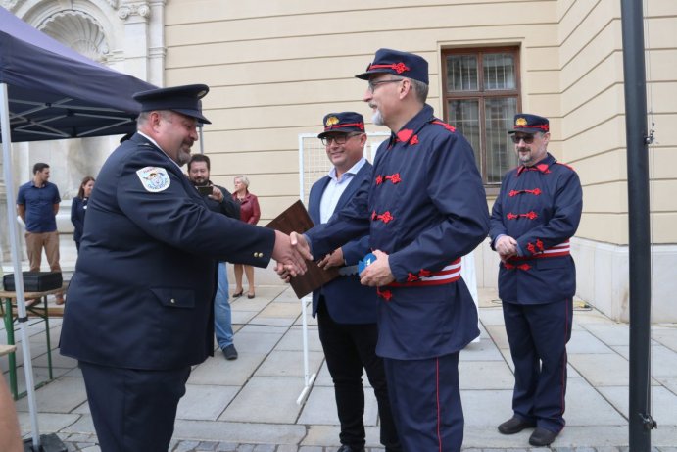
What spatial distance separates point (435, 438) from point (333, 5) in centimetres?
785

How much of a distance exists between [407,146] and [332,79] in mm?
6742

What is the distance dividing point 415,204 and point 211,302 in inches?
38.9

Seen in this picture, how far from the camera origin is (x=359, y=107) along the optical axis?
8664 millimetres

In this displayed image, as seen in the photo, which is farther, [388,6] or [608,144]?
[388,6]

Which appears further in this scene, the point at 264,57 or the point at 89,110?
the point at 264,57

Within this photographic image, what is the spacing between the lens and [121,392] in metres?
2.12

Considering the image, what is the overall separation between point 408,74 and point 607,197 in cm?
513

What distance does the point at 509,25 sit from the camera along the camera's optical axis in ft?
27.5

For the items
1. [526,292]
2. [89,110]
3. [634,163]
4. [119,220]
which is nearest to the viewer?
[119,220]

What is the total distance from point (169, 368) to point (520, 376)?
236 cm

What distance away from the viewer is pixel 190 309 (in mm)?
2193

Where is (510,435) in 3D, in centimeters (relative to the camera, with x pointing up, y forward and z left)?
(-133, 348, -109)

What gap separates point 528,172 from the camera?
3.61 m

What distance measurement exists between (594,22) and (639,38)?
15.9 ft

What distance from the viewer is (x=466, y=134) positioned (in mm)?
8906

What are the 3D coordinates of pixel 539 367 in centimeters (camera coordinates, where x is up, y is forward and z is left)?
(-93, 362, -132)

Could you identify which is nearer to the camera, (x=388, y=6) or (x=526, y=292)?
(x=526, y=292)

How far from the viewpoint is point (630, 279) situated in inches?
106

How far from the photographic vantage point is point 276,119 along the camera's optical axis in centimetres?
892

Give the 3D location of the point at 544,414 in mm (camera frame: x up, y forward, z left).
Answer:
(-1160, 3385, -1269)

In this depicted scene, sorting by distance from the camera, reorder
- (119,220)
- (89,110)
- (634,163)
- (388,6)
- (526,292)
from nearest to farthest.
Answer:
1. (119,220)
2. (634,163)
3. (526,292)
4. (89,110)
5. (388,6)

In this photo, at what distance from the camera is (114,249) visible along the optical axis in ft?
6.96
